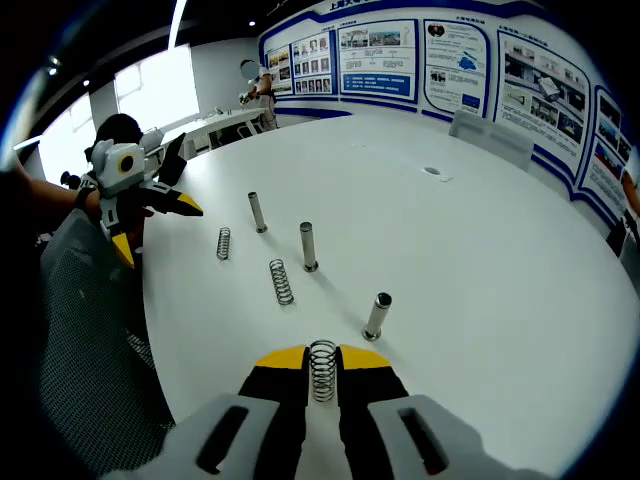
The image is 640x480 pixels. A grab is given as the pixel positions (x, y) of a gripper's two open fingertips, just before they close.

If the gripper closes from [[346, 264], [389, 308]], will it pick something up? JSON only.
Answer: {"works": false, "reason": "finger_hits_object"}

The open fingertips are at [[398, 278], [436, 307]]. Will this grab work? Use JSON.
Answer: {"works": false, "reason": "misses"}

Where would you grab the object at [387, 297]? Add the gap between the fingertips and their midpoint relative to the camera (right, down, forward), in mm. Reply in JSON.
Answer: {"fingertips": [[357, 311], [397, 325]], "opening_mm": 34, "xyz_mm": [41, 56, 154]}

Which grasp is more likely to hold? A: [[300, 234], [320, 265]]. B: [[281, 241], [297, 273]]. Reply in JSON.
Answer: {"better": "A", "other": "slips"}

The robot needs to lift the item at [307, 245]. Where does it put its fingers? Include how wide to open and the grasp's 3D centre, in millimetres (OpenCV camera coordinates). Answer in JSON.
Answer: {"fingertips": [[299, 262], [318, 237]], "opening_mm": 40, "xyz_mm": [-14, 3, 212]}

